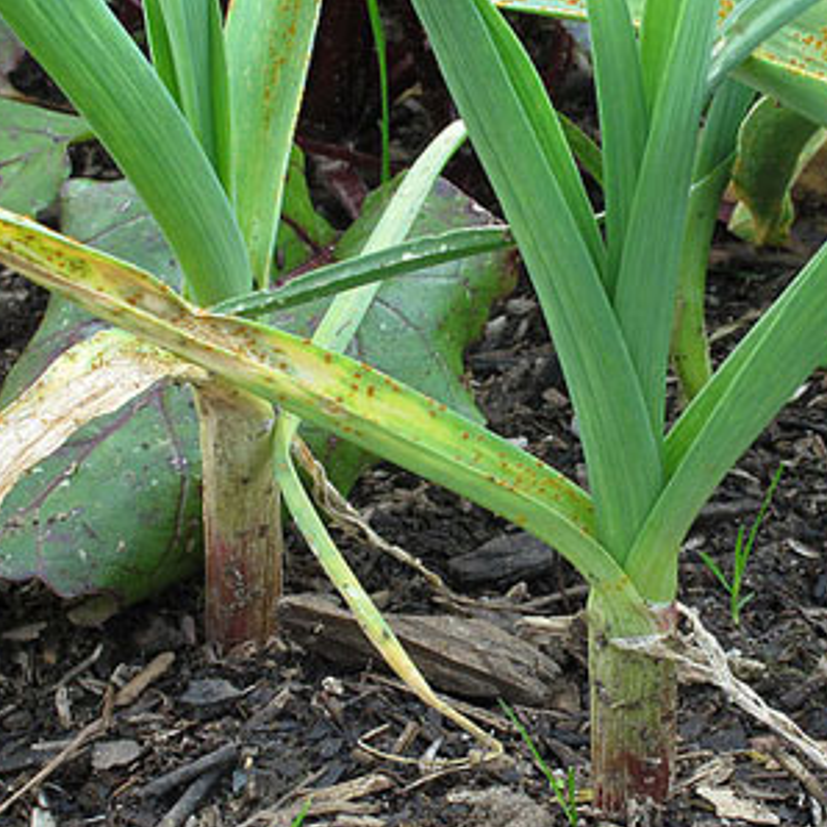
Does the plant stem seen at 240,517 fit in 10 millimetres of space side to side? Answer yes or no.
No.
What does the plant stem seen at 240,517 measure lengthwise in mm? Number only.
85
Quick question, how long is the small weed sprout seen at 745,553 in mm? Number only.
61
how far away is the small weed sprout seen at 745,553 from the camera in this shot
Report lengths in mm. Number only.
957
